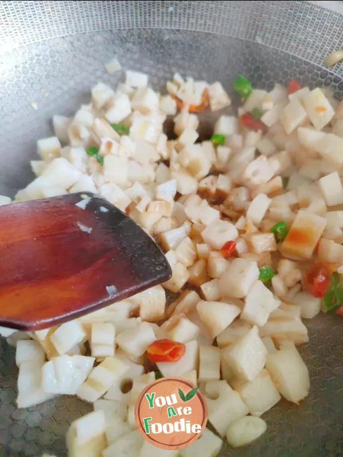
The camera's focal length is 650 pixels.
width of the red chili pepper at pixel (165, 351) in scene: 1.0 centimeters.
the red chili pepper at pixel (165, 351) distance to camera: 30.0 centimeters.
